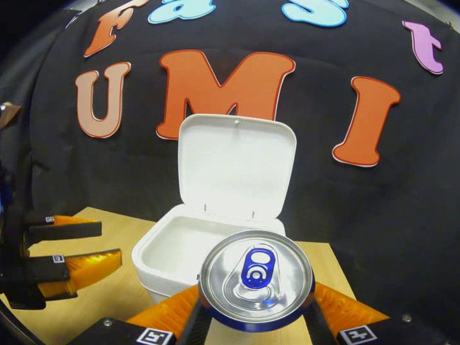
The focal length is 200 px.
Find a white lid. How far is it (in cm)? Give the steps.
Position in the image: (236, 149)
Endpoints: (178, 158), (290, 174)
Span in the image = √((290 - 178)² + (174 - 158)²) = 113 px
Actual span ≈ 19.0 cm
Depth = focal length × actual span / span in the image = 200 × 19.0 / 113 = 33.6 cm
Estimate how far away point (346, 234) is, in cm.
56.9
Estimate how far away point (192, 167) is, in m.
0.331
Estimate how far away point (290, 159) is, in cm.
31.3
